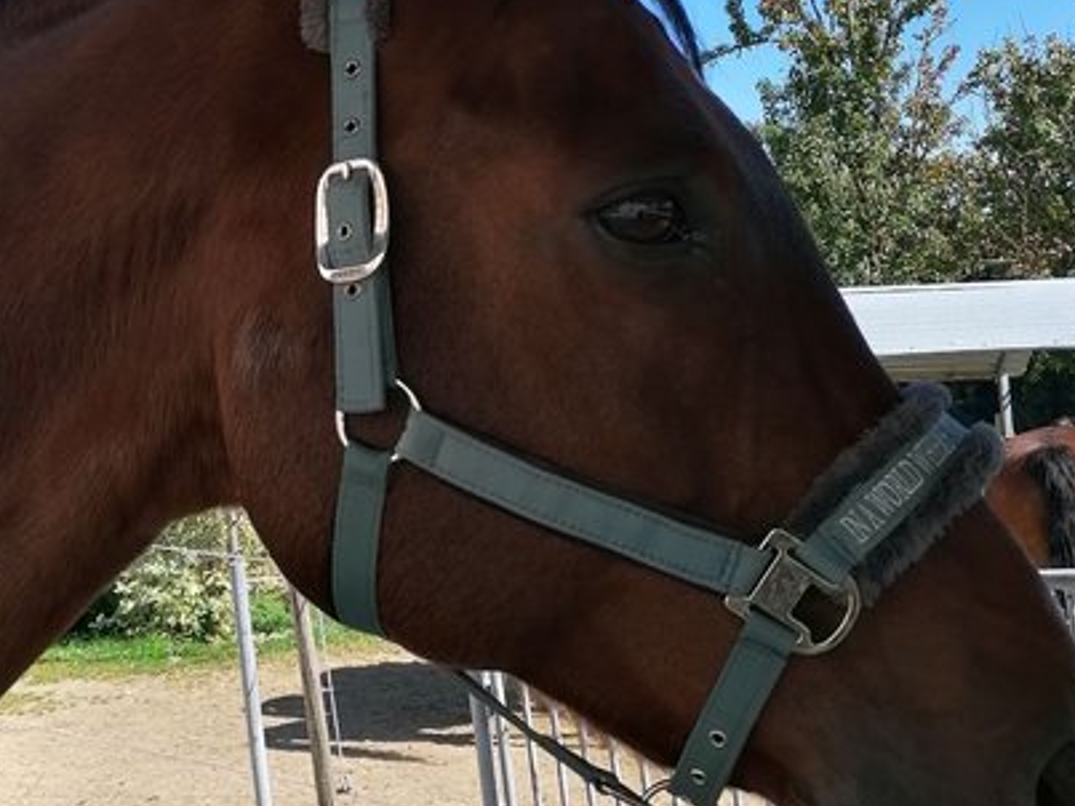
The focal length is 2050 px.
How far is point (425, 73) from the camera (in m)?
1.078
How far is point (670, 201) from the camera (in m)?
1.061
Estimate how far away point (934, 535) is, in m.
1.047
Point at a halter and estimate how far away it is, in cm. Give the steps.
Pixel: (686, 551)
Edges: (302, 20), (828, 647)
Size in pixels = sqrt((828 - 302)^2 + (647 - 20)^2) = 818 px
Physical size ≈ 42.0 cm
Distance = focal length * physical size / size in pixels = 2050 * 42.0 / 818 = 105.3 cm
